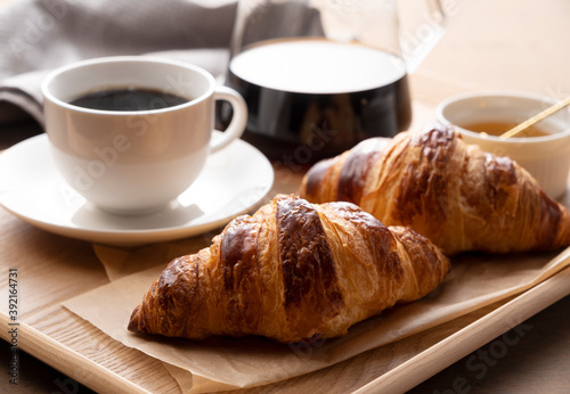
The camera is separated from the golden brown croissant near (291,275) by 48.8 cm.
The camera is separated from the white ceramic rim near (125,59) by 61.0 cm.
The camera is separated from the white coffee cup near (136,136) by 55.8 cm.
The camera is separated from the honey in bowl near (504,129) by 63.8 cm.
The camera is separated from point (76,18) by 78.1 cm.
